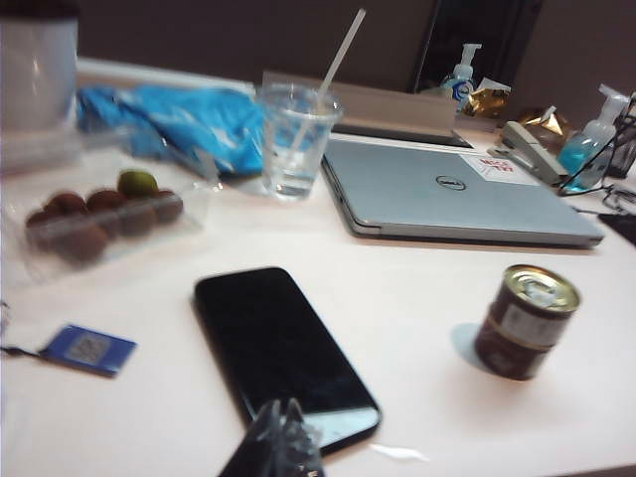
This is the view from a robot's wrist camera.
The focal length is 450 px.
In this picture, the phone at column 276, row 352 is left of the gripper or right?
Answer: left
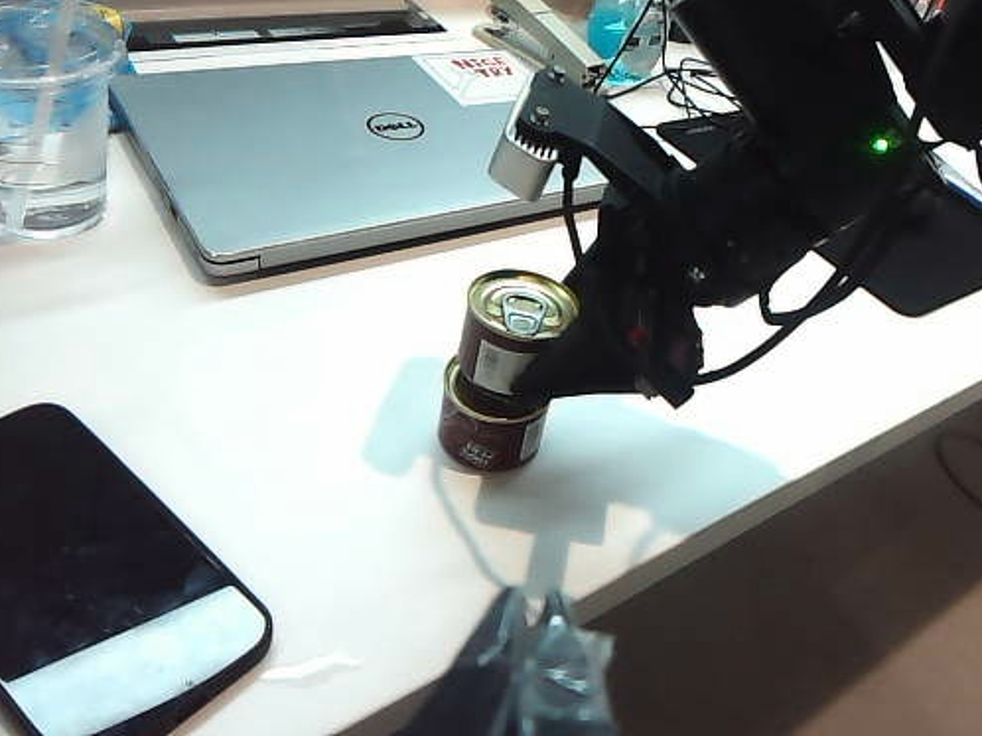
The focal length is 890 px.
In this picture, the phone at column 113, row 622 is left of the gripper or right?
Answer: left
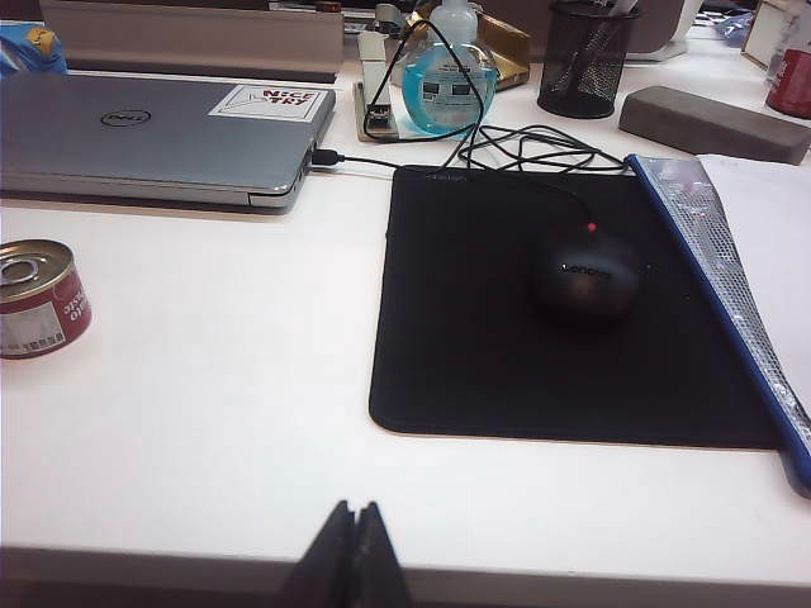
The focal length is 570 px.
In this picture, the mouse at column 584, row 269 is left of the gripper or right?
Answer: right
